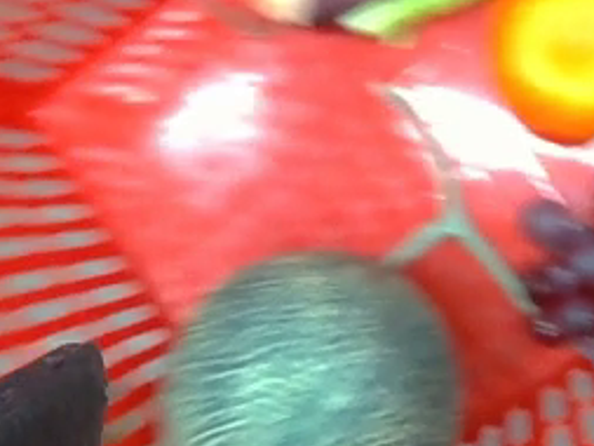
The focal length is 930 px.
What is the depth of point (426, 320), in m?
0.361
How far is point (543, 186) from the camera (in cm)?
41.7
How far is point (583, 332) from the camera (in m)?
0.375
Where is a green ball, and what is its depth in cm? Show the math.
Pixel: (301, 397)
Endpoints: (164, 414), (458, 389)
Span in pixels = sqrt((458 - 164)**2 + (414 - 389)**2) = 295 px
Physical span ~ 11.2 cm
Distance = focal length * physical span / span in pixels = 930 * 11.2 / 295 = 35.3 cm
